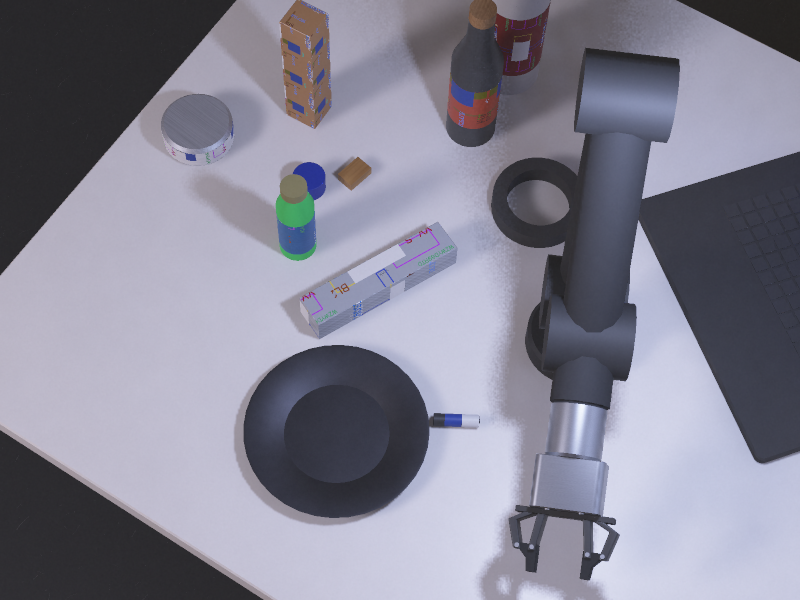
Q: Work out how far point (463, 81) is from the block at (354, 173). Answer in centimeters.
A: 18 cm.
Q: depth from camera for the block at (354, 173)
Answer in centimeters.
A: 185 cm.
Q: Order point (42, 519) and the cylinder at (312, 178) by distance to the camera: which is closest?
A: The cylinder at (312, 178).
Q: In this picture, how far from the camera is the plate at (336, 431), in centimeters?
A: 171 cm.
